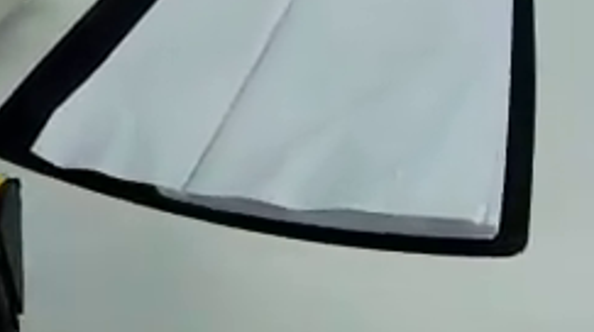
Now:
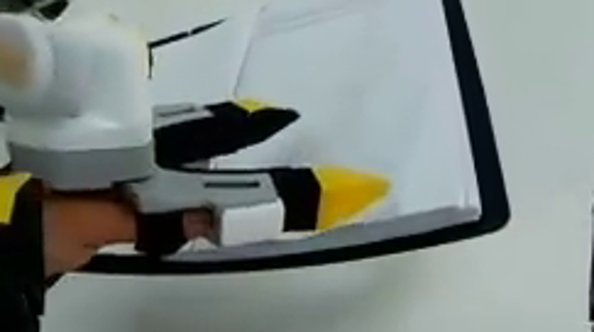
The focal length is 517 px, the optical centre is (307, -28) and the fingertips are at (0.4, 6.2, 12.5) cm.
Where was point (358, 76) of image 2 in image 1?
[407, 43]
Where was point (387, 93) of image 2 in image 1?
[431, 71]
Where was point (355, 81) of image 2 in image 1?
[403, 48]
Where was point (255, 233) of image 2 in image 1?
[259, 191]
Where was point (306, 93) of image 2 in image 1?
[349, 50]
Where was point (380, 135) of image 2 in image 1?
[412, 116]
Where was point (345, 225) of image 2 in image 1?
[350, 209]
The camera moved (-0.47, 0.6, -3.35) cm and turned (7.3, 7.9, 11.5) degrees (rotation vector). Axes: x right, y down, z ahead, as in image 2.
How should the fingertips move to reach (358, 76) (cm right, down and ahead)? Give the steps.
Same point in image 1: (407, 43)
Lens distortion: too large to triangulate
Depth ≈ 38.2 cm
Right of the camera ≈ 3.8 cm
Down from the camera ≈ 7.9 cm
Offset = (right, down, depth) - fingertips = (3.8, 7.9, 38.2) - (0.4, 6.2, 12.5) = (3.4, 1.7, 25.7) cm
Would closing now pinch that exact spot? no
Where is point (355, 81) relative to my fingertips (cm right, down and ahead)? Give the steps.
Same point in image 1: (403, 48)
Lens distortion: small
With the camera's turn undone = (403, 48) rotated by (-7.3, -7.9, -11.5) degrees = (352, 101)
Shift in y = 101 - 81 = 20 px
Pixels from centre = 101 - (-28) = 129 px
Depth = (focal length * move down - pixels from centre * move ahead) / shift = (517 * 0.6 - 129 * (-3.35)) / 20 = (310.2 - (-432.15)) / 20 = 742.35 / 20 = 37.1 cm
Right of the camera ≈ 3.6 cm
Down from the camera ≈ 8.0 cm
Offset = (right, down, depth) - fingertips = (3.6, 8.0, 37.1) - (0.4, 6.2, 12.5) = (3.2, 1.8, 24.6) cm
Would closing now pinch that exact spot? no
